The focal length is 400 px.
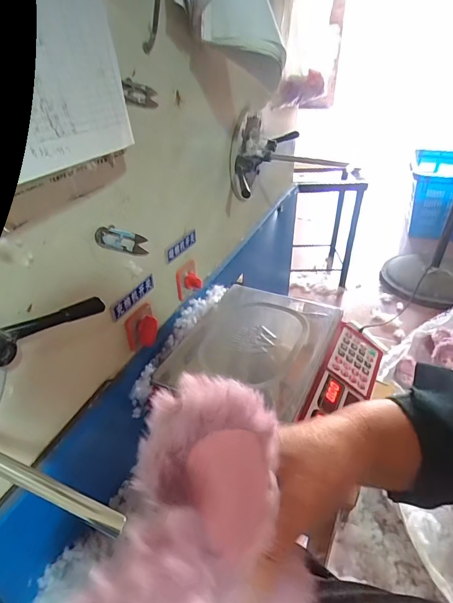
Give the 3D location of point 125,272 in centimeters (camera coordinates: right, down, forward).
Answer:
(-14.4, -4.2, 56.5)

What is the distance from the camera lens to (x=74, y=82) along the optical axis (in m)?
0.36

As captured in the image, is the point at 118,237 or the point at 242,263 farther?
the point at 242,263

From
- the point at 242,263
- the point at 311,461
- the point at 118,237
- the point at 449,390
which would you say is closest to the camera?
the point at 311,461

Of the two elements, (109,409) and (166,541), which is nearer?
(166,541)

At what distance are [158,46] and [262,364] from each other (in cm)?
46.6

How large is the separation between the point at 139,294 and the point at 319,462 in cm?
44.0

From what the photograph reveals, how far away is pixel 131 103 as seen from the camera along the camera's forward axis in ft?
1.60

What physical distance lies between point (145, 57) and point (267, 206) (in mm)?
620

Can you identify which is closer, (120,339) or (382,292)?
(120,339)

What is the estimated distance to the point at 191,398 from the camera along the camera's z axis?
16.3 cm

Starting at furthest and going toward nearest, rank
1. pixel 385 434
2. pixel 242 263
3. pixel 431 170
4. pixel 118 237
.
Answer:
pixel 431 170
pixel 242 263
pixel 118 237
pixel 385 434

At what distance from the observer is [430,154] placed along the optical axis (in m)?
2.13

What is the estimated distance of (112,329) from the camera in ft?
1.86

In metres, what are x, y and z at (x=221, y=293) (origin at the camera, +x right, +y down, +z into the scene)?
(-0.009, -0.016, 0.784)

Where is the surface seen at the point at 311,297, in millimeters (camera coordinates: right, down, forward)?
(364, -19, 1688)

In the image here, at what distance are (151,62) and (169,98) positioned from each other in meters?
0.06

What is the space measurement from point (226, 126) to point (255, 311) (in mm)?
356

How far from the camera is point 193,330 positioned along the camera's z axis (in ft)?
2.30

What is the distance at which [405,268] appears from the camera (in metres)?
1.75

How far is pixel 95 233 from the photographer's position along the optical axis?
488 mm

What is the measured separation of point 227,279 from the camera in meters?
1.64

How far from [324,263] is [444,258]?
0.55 metres
